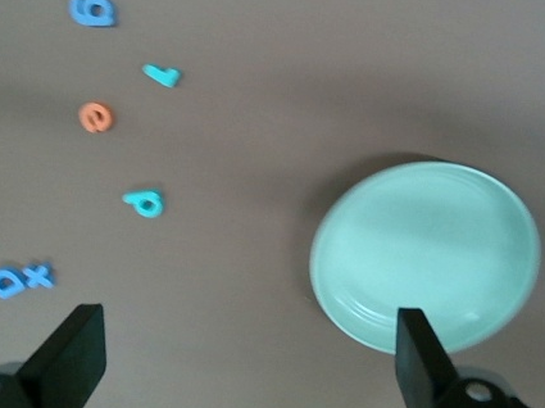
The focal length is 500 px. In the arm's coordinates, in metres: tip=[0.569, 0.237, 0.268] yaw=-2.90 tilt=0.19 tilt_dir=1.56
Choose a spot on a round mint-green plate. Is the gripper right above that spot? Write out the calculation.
Round mint-green plate: pixel (434, 238)
Where the gripper would land: (287, 112)
Gap right in the picture ≈ 0.132 m
Gap up in the picture ≈ -0.117 m
Picture right, in the arm's axes = (cos(yaw), sin(yaw)) = (cos(-2.90), sin(-2.90)) = (-0.971, -0.239)
Picture up, in the arm's axes = (-sin(yaw), cos(yaw)) = (0.239, -0.971)
Move = gap right × picture right + gap up × picture up = 0.132 × (-0.971, -0.239) + (-0.117) × (0.239, -0.971) = (-0.156, 0.082) m
Target = tip + move = (0.569, 0.237) + (-0.156, 0.082) = (0.413, 0.319) m
Length of the move = √((-0.156)² + 0.082²) = 0.176 m
Lined up (within 0.02 m)? 0.176 ≥ 0.02, so no
